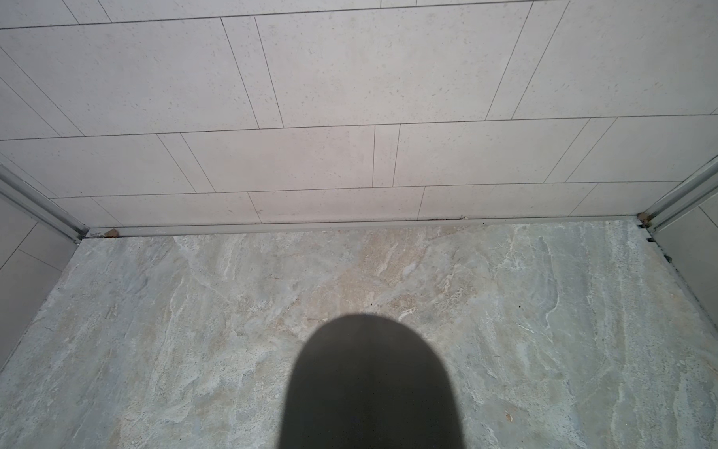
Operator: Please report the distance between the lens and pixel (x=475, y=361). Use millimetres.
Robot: 398 mm
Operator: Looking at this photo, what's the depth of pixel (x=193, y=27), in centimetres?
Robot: 30.2 cm
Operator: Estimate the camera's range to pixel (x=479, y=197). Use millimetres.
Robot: 521 mm
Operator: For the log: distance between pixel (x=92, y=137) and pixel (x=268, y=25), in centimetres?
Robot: 33.6 cm
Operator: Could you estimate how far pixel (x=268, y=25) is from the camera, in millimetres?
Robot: 303 mm
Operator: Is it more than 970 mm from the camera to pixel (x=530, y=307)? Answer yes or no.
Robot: No
